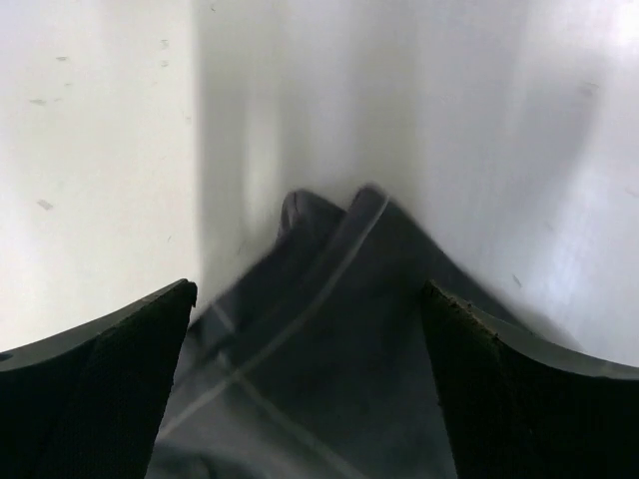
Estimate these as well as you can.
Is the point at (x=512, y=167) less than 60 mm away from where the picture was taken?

no

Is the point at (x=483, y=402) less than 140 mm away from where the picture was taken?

yes

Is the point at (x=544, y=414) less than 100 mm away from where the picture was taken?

yes

